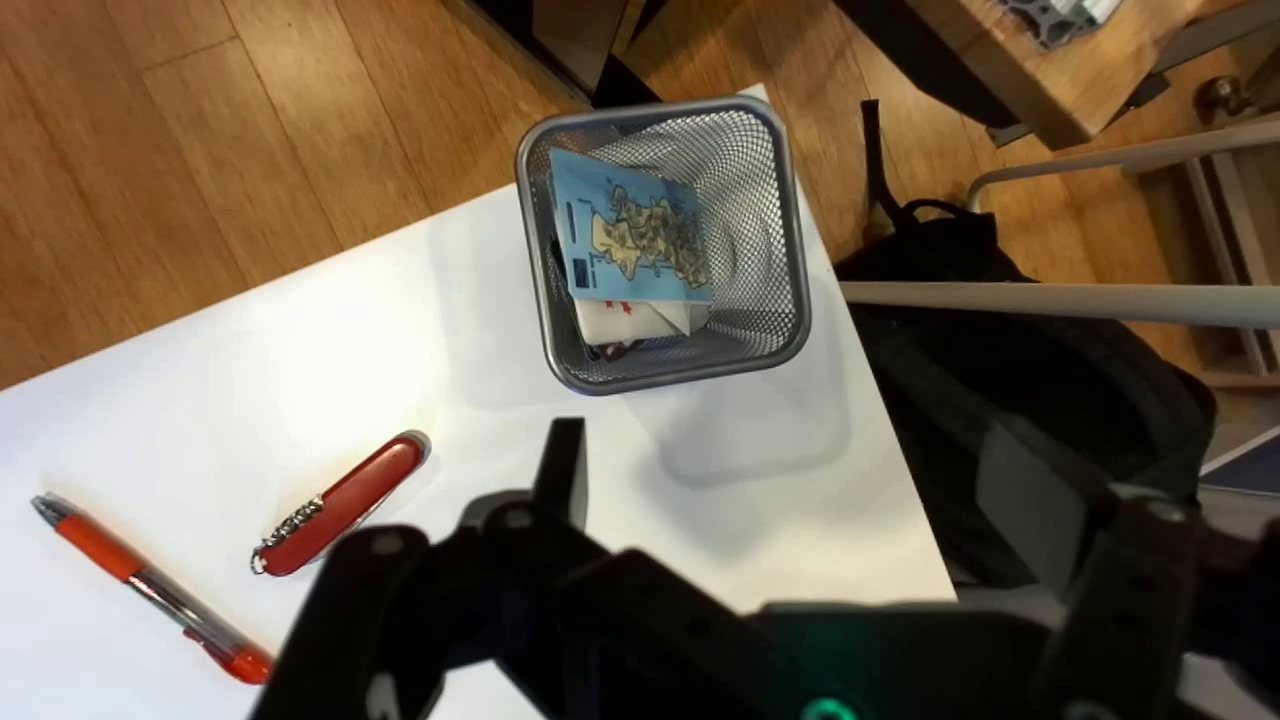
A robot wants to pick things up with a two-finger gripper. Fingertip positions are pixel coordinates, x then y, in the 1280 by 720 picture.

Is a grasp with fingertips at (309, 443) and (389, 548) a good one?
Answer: Yes

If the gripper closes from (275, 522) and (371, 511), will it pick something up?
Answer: No

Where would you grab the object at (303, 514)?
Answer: [[308, 470], [370, 535]]

